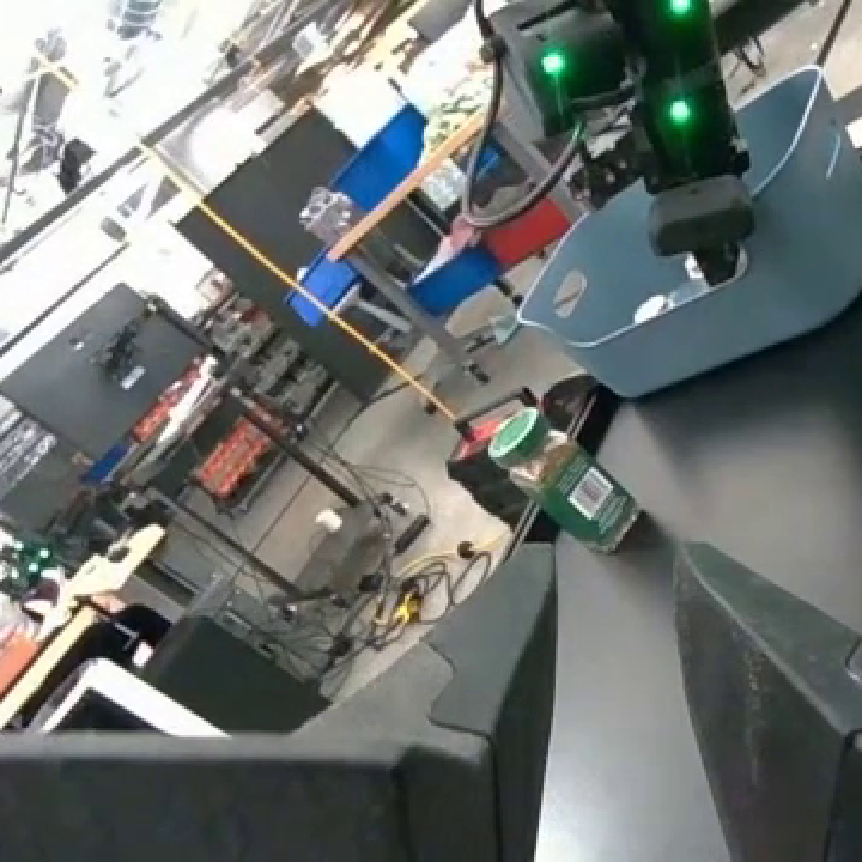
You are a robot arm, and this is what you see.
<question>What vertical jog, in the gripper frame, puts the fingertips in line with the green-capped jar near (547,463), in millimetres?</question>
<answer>136 millimetres down</answer>
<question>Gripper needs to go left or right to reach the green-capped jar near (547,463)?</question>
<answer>left</answer>
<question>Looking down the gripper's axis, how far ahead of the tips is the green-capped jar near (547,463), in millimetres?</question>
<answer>~381 millimetres</answer>
